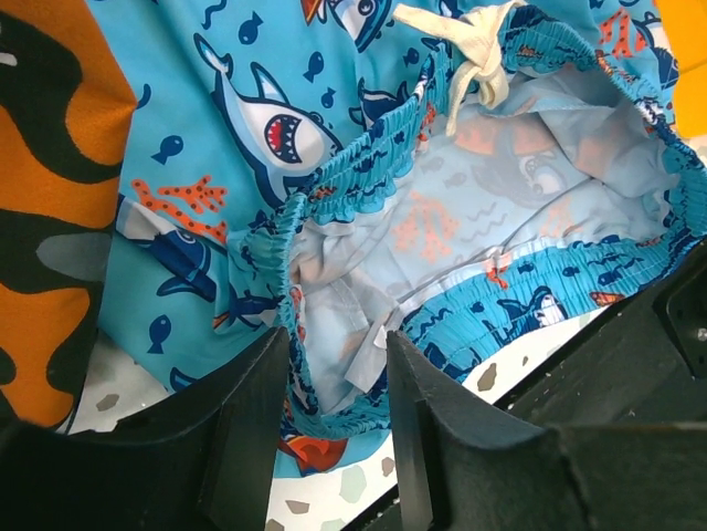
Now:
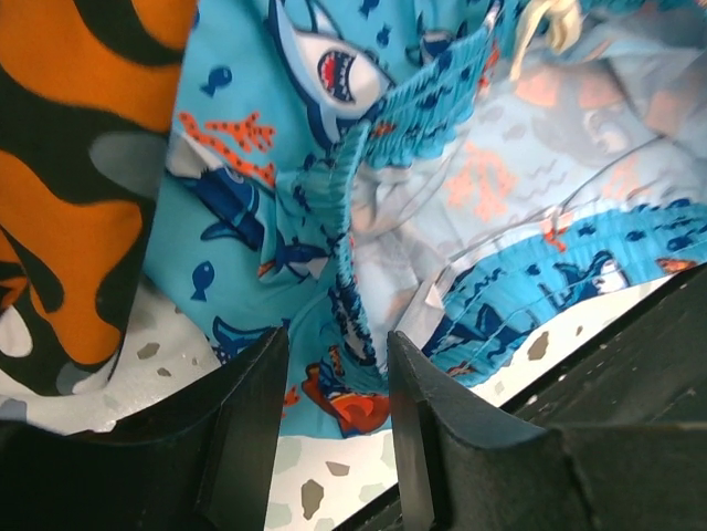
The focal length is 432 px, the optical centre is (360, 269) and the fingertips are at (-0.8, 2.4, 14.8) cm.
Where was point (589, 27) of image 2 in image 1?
[519, 82]
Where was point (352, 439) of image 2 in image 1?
[311, 477]
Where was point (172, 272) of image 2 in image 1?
[129, 327]
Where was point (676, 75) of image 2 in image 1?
[597, 126]
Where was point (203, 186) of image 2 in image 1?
[157, 247]
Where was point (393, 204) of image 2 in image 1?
[339, 255]
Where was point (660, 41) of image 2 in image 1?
[579, 97]
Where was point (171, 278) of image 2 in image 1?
[128, 333]
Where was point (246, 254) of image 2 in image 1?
[202, 307]
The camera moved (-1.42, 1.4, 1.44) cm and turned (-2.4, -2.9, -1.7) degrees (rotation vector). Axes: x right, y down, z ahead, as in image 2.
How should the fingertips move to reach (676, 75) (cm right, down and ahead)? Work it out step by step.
In image 1: (597, 126)
Lens distortion: small
With the camera's turn undone = (597, 126) rotated by (2.4, 2.9, 1.7) degrees = (635, 109)
Shift in x = 635 - 676 = -41 px
Pixels from centre = 635 - 360 = 275 px
Depth = (focal length * move right - pixels from centre * move ahead) / shift = (432 * (-1.42) - 275 * 1.44) / (-41) = (-613.44 - 396) / (-41) = -1009.44 / (-41) = 24.6 cm
Right of the camera ≈ 18.3 cm
Down from the camera ≈ -11.2 cm
From the fingertips = (right, down, depth) - fingertips = (18.3, -11.2, 24.6) - (-0.8, 2.4, 14.8) = (19.1, -13.6, 9.8) cm
Would closing now pinch that exact spot? no
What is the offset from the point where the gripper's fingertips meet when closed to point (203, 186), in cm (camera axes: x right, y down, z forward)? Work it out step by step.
In image 1: (157, 247)
Lens distortion: small
With the camera's turn undone = (157, 247) rotated by (2.4, 2.9, 1.7) degrees = (183, 224)
Shift in y = 224 - 186 = 38 px
Pixels from centre = 224 - 269 = -45 px
Depth = (focal length * move down - pixels from centre * move ahead) / shift = (432 * 1.4 - (-45) * 1.44) / 38 = (604.8 - (-64.8)) / 38 = 669.6 / 38 = 17.6 cm
Right of the camera = (x - centre x) * depth / focal length = (203 - 360) * 17.6 / 432 = -6.4 cm
Down from the camera = (y - centre y) * depth / focal length = (186 - 269) * 17.6 / 432 = -3.4 cm
From the fingertips = (right, down, depth) - fingertips = (-6.4, -3.4, 17.6) - (-0.8, 2.4, 14.8) = (-5.6, -5.8, 2.8) cm
Would closing now pinch that exact spot? no
